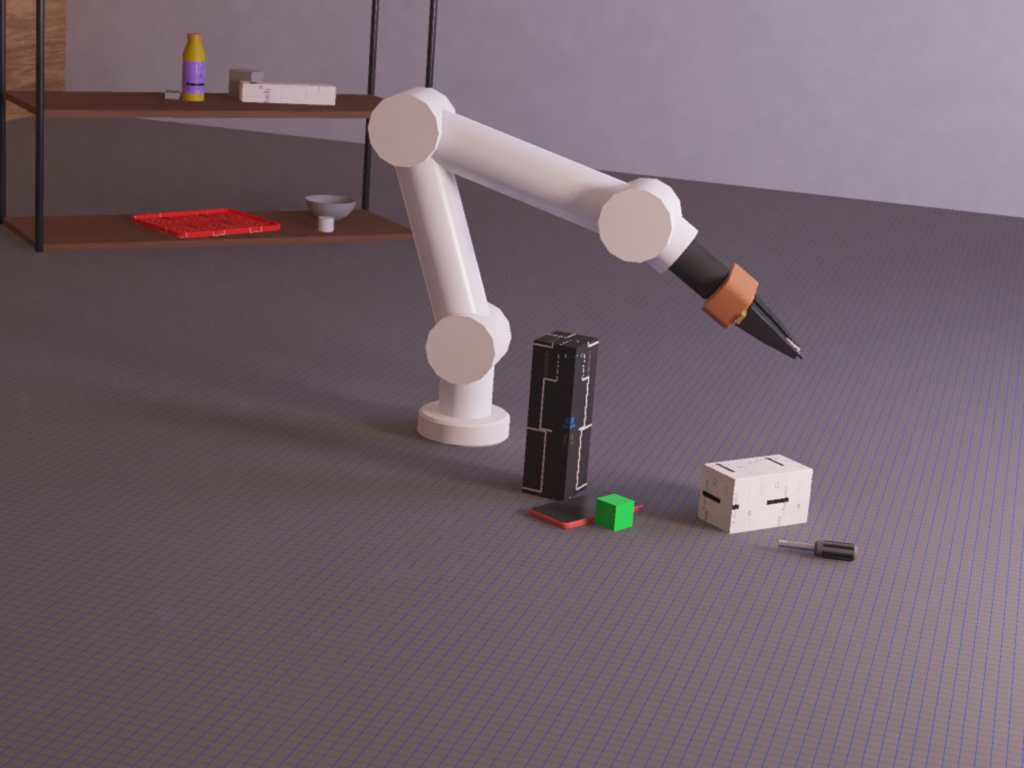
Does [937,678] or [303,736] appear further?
[937,678]

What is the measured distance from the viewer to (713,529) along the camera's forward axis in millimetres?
2390

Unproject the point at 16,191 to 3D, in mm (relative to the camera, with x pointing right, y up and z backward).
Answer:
(-1159, 450, -4374)

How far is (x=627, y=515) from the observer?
2368 mm

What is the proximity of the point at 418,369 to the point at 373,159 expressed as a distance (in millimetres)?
2293

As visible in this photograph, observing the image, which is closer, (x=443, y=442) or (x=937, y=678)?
(x=937, y=678)

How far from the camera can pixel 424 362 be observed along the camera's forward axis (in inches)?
122.29

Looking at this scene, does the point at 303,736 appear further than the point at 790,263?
No

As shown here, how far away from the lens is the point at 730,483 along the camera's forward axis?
2367 mm

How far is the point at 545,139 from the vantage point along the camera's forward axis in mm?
5397

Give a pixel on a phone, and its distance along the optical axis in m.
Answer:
(573,510), 2.398 m

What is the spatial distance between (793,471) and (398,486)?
1.694 ft

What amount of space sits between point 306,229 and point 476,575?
2.044m

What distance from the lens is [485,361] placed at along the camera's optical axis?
8.621ft

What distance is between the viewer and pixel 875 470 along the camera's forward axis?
2.692 metres

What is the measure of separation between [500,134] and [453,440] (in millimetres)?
436

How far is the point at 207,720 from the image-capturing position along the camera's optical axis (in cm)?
175.7

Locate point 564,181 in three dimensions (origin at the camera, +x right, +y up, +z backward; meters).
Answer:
(0.072, 0.276, -2.550)
